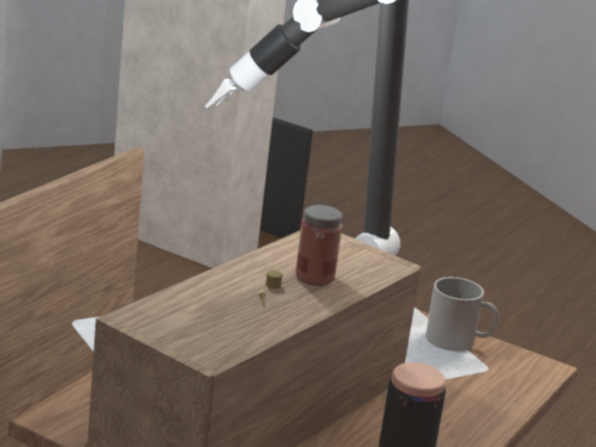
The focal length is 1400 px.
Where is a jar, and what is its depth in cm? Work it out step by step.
Pixel: (318, 245)
Edges: (313, 285), (324, 206)
Size in the image = sqrt((324 - 313)^2 + (285 - 206)^2) = 80 px
Real size: about 12.4 cm
Depth = focal length * real size / size in the image = 1400 * 12.4 / 80 = 217.0 cm
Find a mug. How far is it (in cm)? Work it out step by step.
Pixel: (457, 314)
Edges: (458, 350), (470, 280)
Size in the image = sqrt((470 - 458)^2 + (350 - 280)^2) = 71 px
Real size: about 13.0 cm
Depth = focal length * real size / size in the image = 1400 * 13.0 / 71 = 256.3 cm
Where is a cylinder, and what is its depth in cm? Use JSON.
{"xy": [274, 279], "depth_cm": 214.5}
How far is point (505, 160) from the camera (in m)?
5.767
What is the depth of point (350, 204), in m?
5.237
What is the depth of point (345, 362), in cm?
218.2
